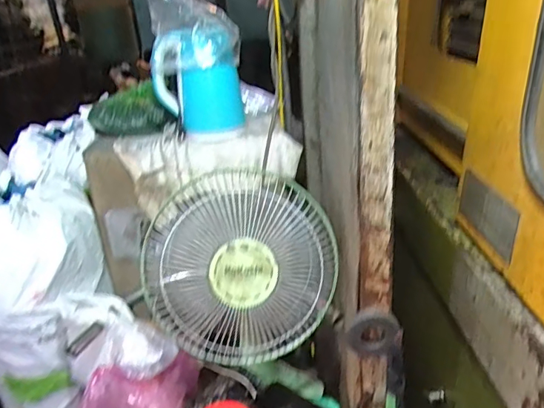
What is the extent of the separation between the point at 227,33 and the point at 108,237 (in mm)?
596

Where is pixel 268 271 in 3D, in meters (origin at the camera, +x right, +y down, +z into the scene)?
(-0.006, 0.113, 0.779)

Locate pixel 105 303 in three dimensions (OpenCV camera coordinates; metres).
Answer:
(-0.369, 0.220, 1.023)

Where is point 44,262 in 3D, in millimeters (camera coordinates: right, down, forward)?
(-523, 136, 1061)

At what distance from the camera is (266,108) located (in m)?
1.323

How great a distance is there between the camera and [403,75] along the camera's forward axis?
1.332 metres

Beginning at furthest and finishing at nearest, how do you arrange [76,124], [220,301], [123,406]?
[76,124]
[123,406]
[220,301]

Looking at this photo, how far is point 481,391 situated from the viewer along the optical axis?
30.13 inches

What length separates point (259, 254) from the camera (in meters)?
0.775

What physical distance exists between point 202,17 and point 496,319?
837mm

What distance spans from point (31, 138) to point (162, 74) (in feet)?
2.100

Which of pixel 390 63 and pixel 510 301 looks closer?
pixel 390 63

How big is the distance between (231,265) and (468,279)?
0.391 meters

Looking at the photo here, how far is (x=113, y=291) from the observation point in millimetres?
1225

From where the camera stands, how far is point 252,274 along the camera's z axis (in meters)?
0.778

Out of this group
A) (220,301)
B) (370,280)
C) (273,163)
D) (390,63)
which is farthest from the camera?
(273,163)

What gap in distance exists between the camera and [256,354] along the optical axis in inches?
32.47

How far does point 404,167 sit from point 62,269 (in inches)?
33.34

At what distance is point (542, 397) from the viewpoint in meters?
0.561

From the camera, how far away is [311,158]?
3.960ft

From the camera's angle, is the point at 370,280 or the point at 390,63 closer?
the point at 390,63

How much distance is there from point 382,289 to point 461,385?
1.329 ft

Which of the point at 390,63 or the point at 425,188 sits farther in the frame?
the point at 425,188
